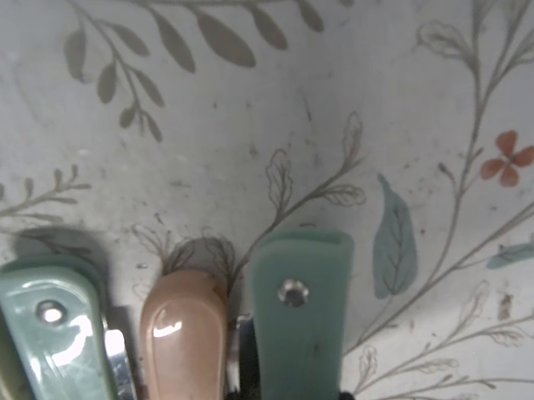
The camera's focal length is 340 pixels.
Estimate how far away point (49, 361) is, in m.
0.09
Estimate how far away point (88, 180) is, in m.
0.08
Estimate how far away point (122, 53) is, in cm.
7.2
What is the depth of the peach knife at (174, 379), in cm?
9.2
